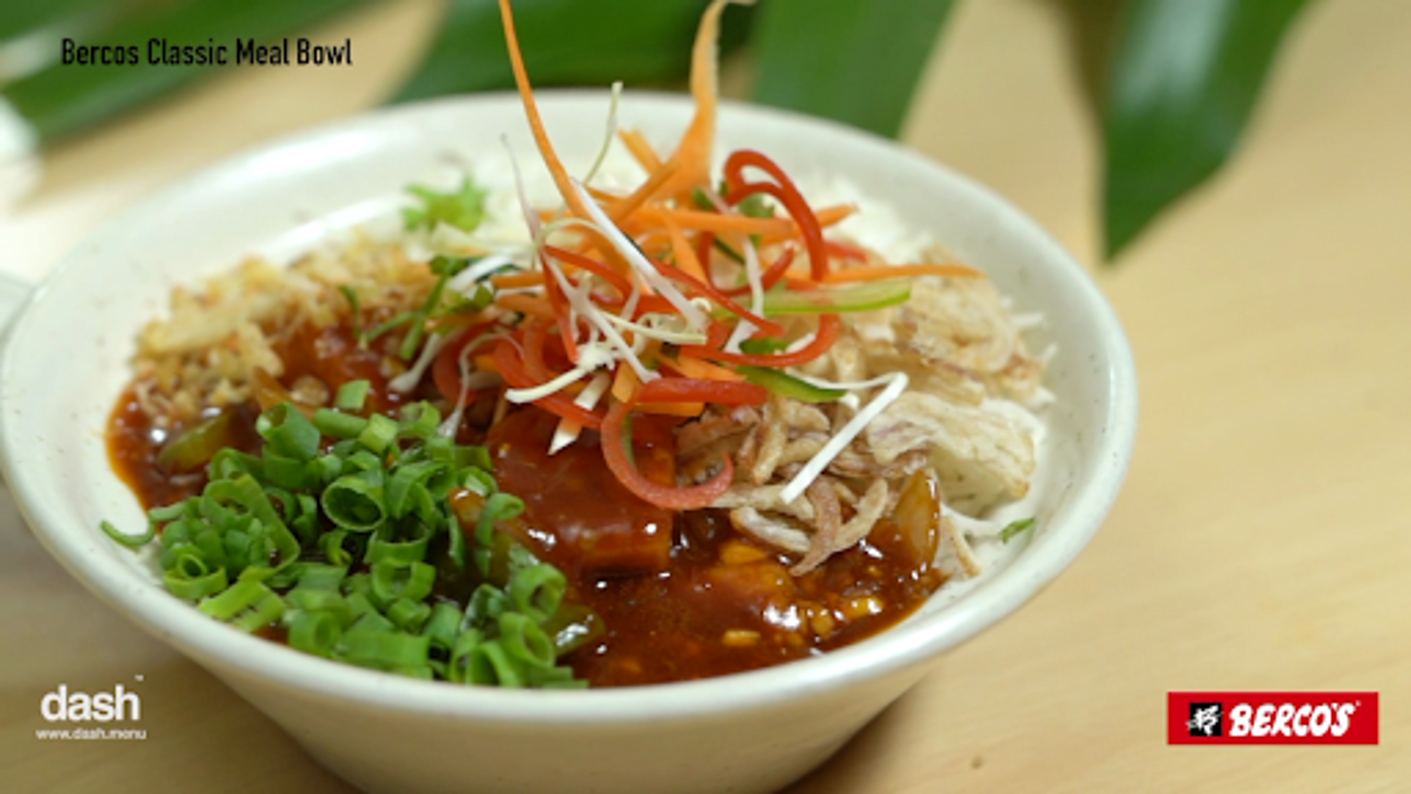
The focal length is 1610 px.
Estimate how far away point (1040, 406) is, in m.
0.26
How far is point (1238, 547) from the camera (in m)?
0.28
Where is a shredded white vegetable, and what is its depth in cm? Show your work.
Pixel: (640, 263)
Edges: (574, 180), (704, 329)
Size in pixels = sqrt((704 - 574)^2 + (329 - 180)^2) = 198 px
True size: about 2.8 cm
Depth = focal length * true size / size in pixels = 1610 * 2.8 / 198 = 22.8 cm
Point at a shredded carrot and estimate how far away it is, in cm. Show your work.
Pixel: (899, 271)
Edges: (825, 279), (979, 271)
Size in pixels = sqrt((979 - 825)^2 + (279 - 271)^2) = 154 px
True size: about 2.4 cm
Depth = focal length * true size / size in pixels = 1610 * 2.4 / 154 = 25.1 cm
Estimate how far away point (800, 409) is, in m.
0.23
